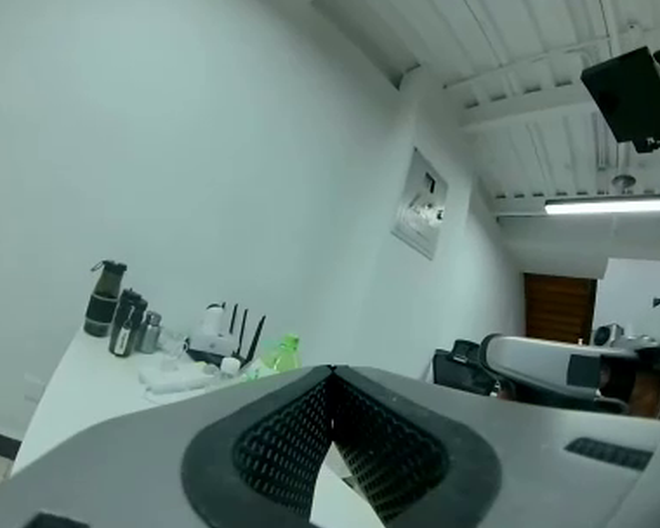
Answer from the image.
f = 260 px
The point at (360, 103) lies at roughly one hundred forty-nine centimetres from the camera.
distance from the point at (527, 290) to the point at (509, 183) is roughly two hundred forty-six centimetres
The segment joining the point at (270, 409) and the point at (360, 103) has a length of one hundred seventy-eight centimetres.
Measured from the camera, the point at (391, 301) is one hundred forty-four centimetres away.
Along the depth axis, the point at (96, 323) lies beyond the point at (270, 409) by sixty-one centimetres.
Between the point at (228, 216) and the point at (527, 290), the more distant from the lens is the point at (527, 290).
The distance from the camera to the point at (509, 183) is two hundred sixty-three centimetres.
